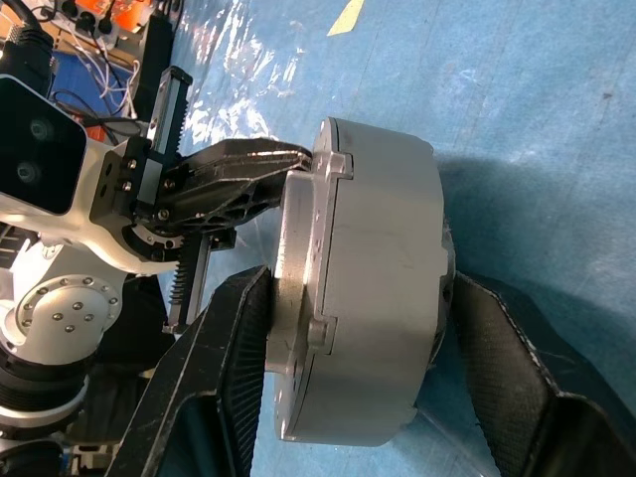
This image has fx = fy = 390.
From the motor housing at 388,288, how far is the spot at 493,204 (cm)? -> 4.9 cm.
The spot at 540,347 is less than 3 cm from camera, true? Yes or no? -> No.
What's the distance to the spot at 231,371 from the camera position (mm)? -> 65 mm.
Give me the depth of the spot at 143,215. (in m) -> 0.161 m.
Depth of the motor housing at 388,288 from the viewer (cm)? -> 8.2 cm.
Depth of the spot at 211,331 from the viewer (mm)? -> 71 mm.
